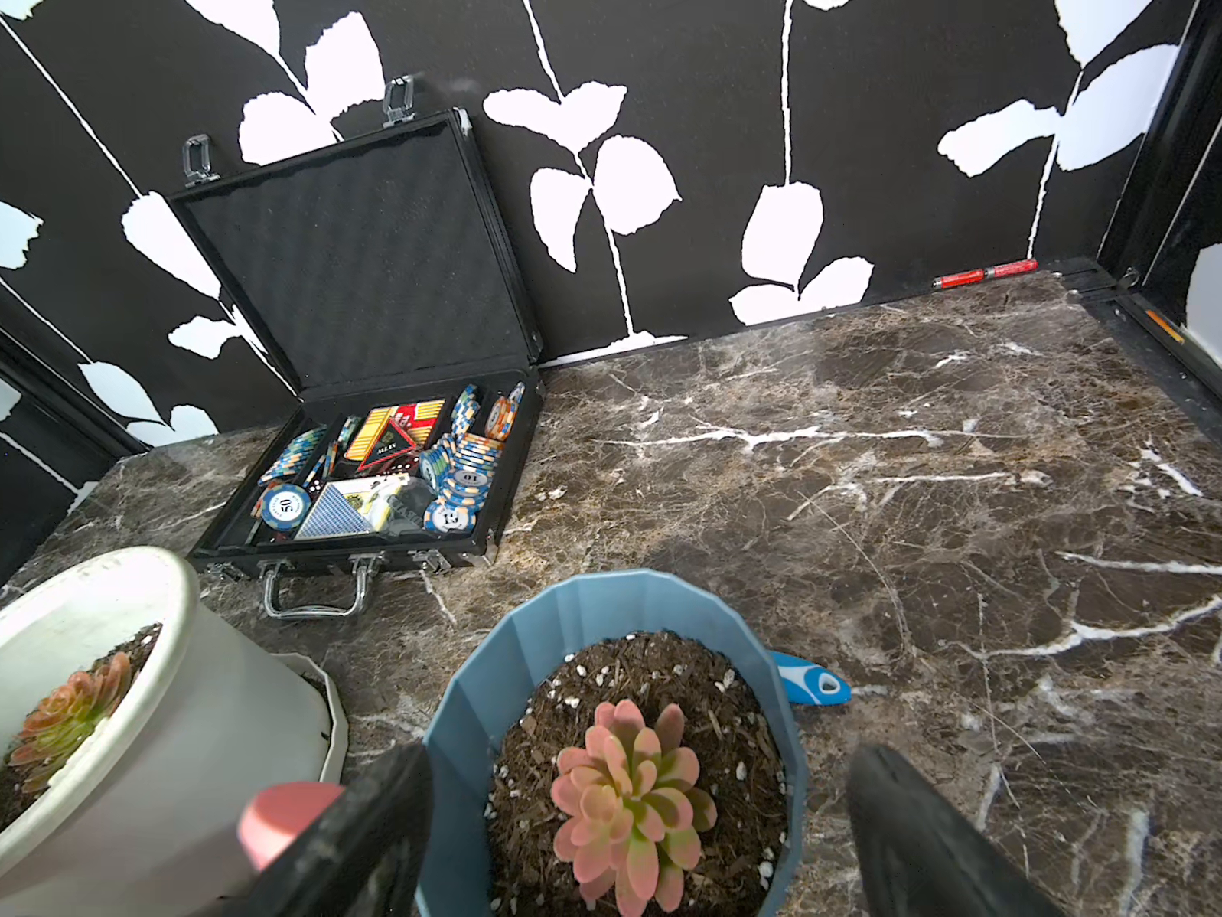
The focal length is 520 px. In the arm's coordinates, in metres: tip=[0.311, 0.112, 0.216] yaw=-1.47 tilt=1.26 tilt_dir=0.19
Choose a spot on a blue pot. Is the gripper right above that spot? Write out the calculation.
Blue pot: pixel (588, 619)
Spot straight below the gripper: (727, 885)
Gap right in the image ≈ -0.050 m
Gap up in the image ≈ 0.092 m
Image right, in the arm's axes = (cos(yaw), sin(yaw)) = (cos(-1.47), sin(-1.47)) = (0.101, -0.995)
Image up, in the arm's axes = (-sin(yaw), cos(yaw)) = (0.995, 0.101)
Move = gap right × image right + gap up × image up = -0.050 × (0.101, -0.995) + 0.092 × (0.995, 0.101) = (0.086, 0.059) m
Target = tip + move = (0.311, 0.112) + (0.086, 0.059) = (0.397, 0.171) m
Distance to move = √(0.086² + 0.059²) = 0.104 m
Lined up (within 0.02 m)? 0.104 ≥ 0.02, so no
